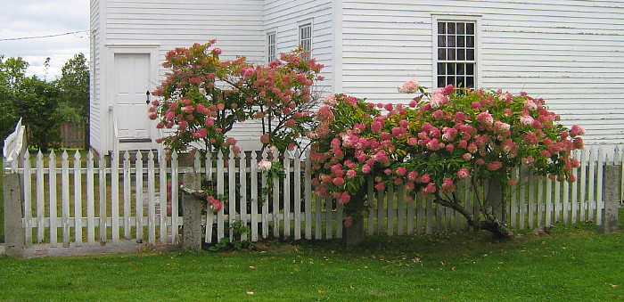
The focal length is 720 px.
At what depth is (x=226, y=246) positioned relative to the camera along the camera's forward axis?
8.28 metres

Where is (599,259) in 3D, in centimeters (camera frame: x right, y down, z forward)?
(305, 115, 768)

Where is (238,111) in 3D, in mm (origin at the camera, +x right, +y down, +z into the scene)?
(-849, -453, 8352)

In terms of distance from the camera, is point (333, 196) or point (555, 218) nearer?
point (333, 196)

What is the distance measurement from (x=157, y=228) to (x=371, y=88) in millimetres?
4993

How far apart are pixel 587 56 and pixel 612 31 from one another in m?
0.85

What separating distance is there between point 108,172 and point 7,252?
1356mm

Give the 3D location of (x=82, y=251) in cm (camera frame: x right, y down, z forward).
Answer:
(-259, 113, 815)

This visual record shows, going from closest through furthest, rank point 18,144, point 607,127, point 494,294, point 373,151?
point 494,294 → point 373,151 → point 18,144 → point 607,127

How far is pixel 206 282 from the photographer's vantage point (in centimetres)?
668

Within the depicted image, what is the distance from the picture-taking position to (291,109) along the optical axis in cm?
845

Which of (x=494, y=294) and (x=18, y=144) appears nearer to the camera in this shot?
(x=494, y=294)

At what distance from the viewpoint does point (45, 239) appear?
910 centimetres

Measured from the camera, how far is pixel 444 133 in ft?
24.2

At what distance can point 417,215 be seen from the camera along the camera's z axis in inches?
348

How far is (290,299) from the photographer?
6.13 m

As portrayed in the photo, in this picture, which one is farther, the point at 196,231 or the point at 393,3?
the point at 393,3

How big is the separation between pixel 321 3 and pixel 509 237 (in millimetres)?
6449

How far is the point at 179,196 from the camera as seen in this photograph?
8414 mm

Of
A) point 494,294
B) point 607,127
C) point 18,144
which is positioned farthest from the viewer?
point 607,127

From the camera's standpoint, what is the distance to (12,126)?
77.7 feet

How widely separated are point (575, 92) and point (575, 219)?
246 inches

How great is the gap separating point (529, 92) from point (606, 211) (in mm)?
5635
